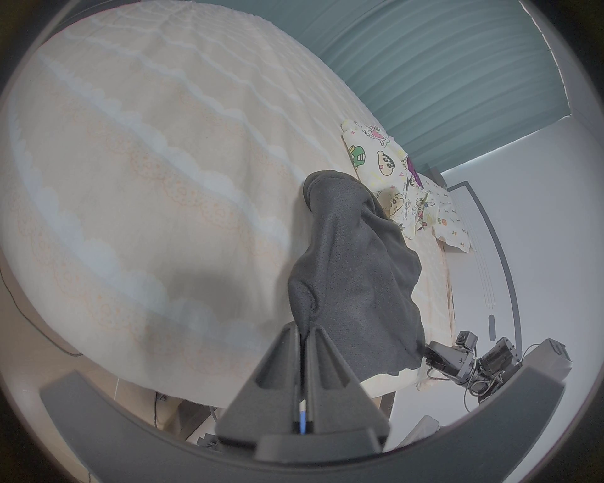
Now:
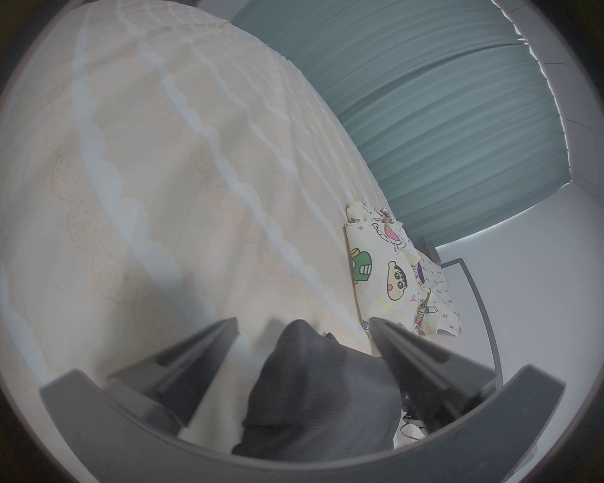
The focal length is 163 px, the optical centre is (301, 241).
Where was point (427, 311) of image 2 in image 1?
[426, 205]
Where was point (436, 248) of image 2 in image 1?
[441, 173]
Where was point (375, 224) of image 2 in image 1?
[364, 130]
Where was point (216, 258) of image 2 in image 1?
[277, 135]
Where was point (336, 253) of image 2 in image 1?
[338, 148]
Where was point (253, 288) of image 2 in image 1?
[296, 150]
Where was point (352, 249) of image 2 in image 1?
[349, 147]
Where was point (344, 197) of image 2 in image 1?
[338, 118]
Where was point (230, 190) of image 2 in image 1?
[272, 109]
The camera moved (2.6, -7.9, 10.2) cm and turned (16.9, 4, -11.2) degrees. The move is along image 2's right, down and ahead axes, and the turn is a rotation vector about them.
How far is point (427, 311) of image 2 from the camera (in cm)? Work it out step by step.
In image 1: (426, 205)
Lens distortion: too large to triangulate
Depth ≈ 30.0 cm
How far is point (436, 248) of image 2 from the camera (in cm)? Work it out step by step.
In image 1: (441, 173)
Lens distortion: too large to triangulate
Depth ≈ 144.4 cm
